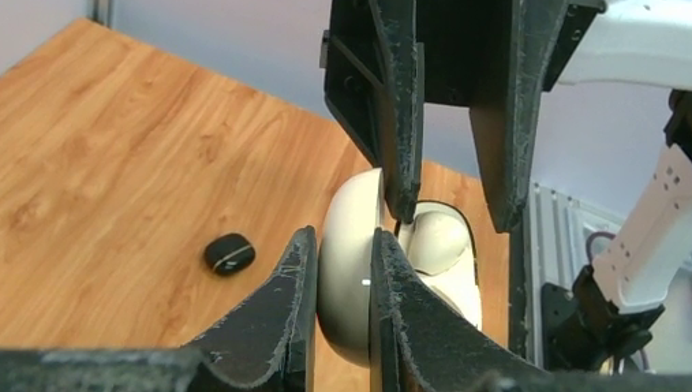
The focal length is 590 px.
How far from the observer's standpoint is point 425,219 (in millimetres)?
156

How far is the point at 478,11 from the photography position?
200 mm

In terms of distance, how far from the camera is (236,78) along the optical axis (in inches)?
36.86

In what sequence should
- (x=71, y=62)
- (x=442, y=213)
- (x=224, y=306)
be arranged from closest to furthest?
1. (x=442, y=213)
2. (x=224, y=306)
3. (x=71, y=62)

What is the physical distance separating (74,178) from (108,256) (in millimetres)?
116

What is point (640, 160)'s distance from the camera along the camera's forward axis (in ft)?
2.91

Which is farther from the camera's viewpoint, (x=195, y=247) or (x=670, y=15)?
(x=195, y=247)

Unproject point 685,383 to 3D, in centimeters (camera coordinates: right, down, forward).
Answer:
(2.0, 1.1, 3.4)

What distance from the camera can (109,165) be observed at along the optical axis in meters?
0.70

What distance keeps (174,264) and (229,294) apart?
0.224ft

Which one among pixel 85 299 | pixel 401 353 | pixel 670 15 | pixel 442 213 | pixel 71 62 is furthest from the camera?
pixel 71 62

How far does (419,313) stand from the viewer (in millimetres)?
93

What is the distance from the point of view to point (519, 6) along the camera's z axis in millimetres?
167

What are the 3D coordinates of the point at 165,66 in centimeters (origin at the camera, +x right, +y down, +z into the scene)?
(-26.4, -19.0, 85.9)

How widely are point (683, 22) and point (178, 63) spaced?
0.70 metres

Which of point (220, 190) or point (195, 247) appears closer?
point (195, 247)

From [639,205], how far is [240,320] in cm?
54.1

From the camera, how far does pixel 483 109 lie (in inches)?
7.79

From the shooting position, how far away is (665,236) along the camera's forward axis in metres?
0.52

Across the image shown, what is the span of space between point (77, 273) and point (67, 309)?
0.04 metres

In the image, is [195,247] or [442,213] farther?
[195,247]

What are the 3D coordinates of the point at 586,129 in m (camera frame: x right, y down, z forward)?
(0.359, -0.100, 0.874)

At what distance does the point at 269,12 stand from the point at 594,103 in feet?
1.61
